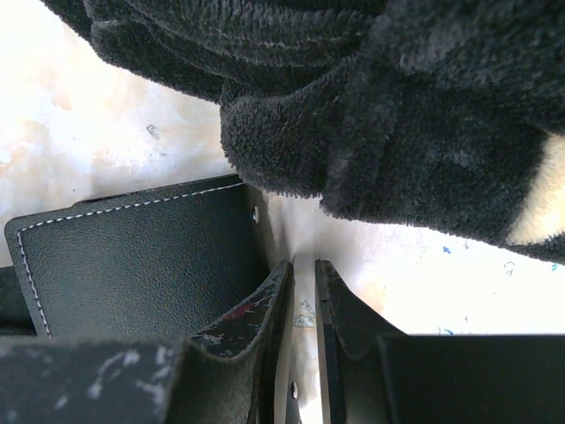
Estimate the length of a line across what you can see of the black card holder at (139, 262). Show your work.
Physical size ≈ 8.0 cm
Edges: (21, 288), (263, 245)
Apparent size = √((263 - 21)² + (288 - 245)²) = 246 px
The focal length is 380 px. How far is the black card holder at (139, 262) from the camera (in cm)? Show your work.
Depth = focal length · physical size / apparent size = 380 · 8.0 / 246 = 12.4 cm
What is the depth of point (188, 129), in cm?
14.6
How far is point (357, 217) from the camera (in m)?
0.093
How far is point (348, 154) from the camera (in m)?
0.081
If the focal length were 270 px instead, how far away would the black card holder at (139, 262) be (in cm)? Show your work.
Depth = focal length · physical size / apparent size = 270 · 8.0 / 246 = 8.8 cm
